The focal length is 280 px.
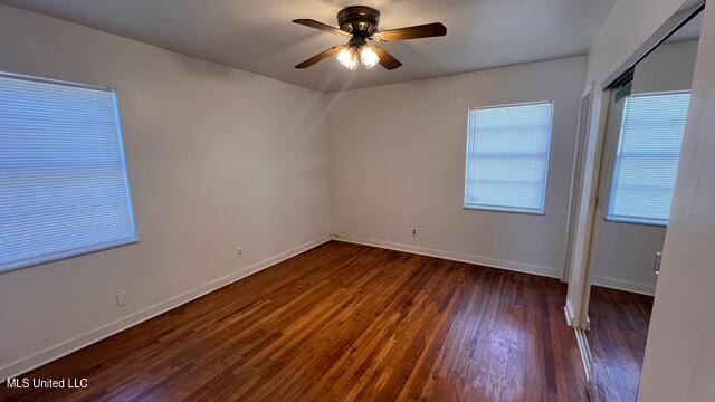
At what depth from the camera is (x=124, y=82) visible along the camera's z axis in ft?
7.85

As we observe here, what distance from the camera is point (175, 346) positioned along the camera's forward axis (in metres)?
2.26

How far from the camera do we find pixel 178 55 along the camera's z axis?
2.74m

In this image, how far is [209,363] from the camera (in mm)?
2084

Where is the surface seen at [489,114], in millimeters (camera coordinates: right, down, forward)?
(1689, -1105, 3582)

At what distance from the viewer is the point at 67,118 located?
213 cm

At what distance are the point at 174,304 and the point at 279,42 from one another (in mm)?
2764

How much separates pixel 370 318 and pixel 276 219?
2.04 metres

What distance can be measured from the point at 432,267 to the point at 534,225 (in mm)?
1352

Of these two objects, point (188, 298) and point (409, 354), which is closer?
point (409, 354)

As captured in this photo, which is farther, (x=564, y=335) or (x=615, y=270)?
(x=564, y=335)

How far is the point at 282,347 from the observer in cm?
224

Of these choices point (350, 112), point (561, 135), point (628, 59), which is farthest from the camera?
point (350, 112)

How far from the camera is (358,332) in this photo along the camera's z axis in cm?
243

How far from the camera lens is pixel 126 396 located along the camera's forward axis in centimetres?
180

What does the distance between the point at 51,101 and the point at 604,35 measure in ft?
13.7

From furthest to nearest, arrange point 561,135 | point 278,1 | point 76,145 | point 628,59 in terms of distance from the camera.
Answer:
point 561,135 → point 76,145 → point 278,1 → point 628,59

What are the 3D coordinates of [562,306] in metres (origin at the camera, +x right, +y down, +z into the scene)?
(2.02, 1.04, 2.76)

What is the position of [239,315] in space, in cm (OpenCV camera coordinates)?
(-114, 111, 271)

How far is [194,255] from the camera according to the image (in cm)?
304

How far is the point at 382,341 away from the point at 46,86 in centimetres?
318

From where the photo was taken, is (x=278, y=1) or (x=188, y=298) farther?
(x=188, y=298)

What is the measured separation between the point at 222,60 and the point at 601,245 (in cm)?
379
